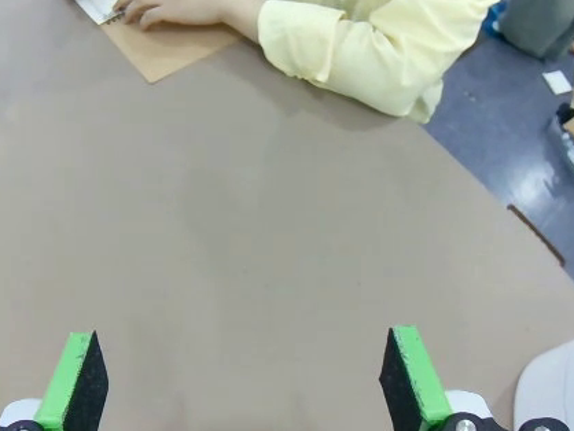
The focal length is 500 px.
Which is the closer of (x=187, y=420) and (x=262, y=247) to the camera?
(x=187, y=420)

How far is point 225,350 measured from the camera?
450 millimetres

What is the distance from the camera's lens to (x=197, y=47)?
2.019 ft

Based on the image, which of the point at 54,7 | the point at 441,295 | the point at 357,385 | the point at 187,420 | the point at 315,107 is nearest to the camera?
the point at 187,420

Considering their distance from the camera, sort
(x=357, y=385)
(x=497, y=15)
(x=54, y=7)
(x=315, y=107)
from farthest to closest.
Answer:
(x=497, y=15), (x=54, y=7), (x=315, y=107), (x=357, y=385)

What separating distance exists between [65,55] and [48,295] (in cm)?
33.0

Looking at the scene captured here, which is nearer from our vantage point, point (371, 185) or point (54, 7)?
point (371, 185)

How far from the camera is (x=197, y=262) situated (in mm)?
486

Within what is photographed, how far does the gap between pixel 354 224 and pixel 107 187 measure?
10.52 inches

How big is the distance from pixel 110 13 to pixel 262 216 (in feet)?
1.242

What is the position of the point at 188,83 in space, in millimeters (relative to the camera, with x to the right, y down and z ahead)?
(-119, -162, 587)

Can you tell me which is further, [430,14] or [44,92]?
[44,92]

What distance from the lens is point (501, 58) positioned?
6.664ft

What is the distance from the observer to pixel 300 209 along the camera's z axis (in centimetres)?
52.5

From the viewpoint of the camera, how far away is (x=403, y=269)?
0.507 meters

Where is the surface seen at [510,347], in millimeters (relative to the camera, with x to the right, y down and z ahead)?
(237, 140, 480)

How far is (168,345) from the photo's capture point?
17.54 inches

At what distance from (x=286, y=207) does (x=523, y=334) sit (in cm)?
29.3

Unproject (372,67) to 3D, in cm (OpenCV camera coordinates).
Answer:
(9.9, -16.6, 54.3)

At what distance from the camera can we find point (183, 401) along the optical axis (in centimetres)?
42.3

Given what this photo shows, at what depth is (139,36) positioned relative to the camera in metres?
0.616

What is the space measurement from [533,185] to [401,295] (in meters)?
1.492

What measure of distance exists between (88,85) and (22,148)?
0.116 m
